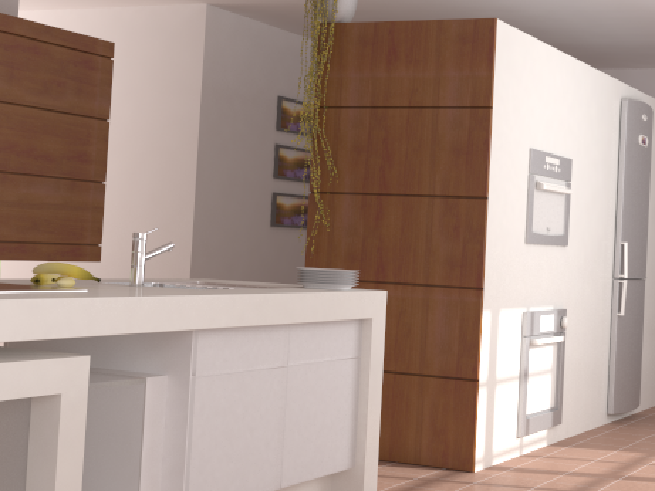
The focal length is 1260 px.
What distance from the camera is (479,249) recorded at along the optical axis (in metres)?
5.50

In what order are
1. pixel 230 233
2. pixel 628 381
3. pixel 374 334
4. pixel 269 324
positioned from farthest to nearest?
pixel 230 233 > pixel 628 381 > pixel 374 334 > pixel 269 324

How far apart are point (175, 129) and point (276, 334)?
4.49 meters

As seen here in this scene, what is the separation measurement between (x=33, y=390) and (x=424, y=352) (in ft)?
8.87

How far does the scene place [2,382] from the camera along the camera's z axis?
3.08 metres

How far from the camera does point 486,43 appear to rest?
5.51 meters

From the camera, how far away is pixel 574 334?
262 inches

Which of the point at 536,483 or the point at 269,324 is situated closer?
the point at 269,324

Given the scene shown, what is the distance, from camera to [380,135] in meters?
5.76

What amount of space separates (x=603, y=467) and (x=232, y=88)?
406 centimetres

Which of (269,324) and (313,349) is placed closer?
(269,324)

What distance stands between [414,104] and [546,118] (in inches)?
32.2

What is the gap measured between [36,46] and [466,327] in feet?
8.69

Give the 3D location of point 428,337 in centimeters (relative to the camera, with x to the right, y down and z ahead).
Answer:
(45, 41, 562)

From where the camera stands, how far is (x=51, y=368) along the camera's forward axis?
3.23 metres

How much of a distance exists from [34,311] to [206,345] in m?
0.79

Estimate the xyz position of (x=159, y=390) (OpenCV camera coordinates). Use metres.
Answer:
(-0.49, 0.43, 3.79)

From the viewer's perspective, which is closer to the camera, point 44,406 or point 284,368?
point 44,406

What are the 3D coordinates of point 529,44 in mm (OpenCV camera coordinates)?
(953, -951, 5871)

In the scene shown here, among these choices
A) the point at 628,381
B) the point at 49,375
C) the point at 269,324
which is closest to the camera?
the point at 49,375

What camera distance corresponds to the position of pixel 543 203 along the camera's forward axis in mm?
6117

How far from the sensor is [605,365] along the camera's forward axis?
719cm

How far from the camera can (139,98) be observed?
858 cm
